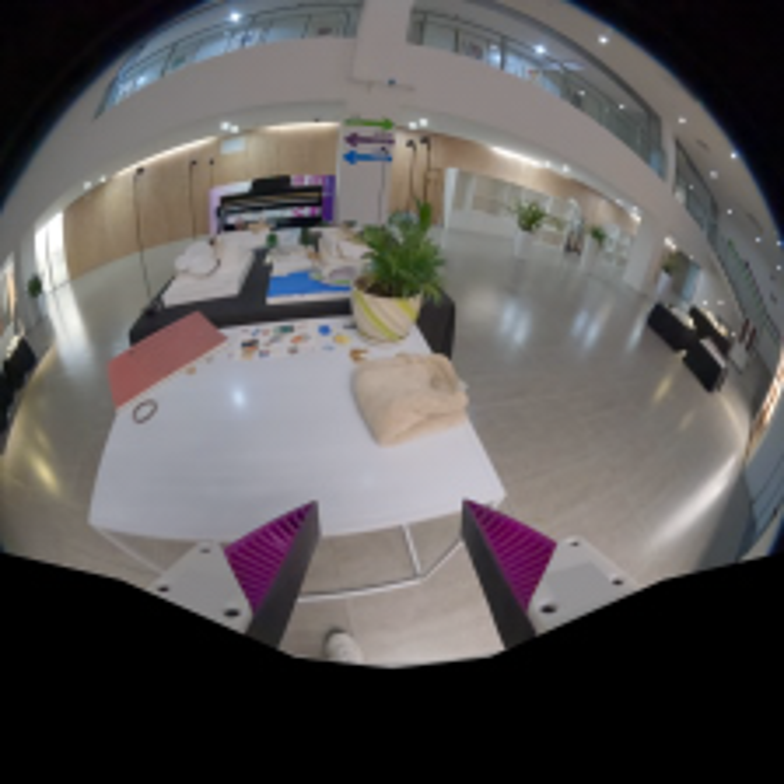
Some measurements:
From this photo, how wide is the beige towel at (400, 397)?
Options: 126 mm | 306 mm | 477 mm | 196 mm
196 mm
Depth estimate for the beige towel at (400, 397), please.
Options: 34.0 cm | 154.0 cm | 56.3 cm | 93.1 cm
56.3 cm
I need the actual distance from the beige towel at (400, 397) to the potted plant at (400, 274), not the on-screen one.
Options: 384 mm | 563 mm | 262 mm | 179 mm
262 mm
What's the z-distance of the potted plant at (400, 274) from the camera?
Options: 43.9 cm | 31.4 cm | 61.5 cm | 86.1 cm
61.5 cm
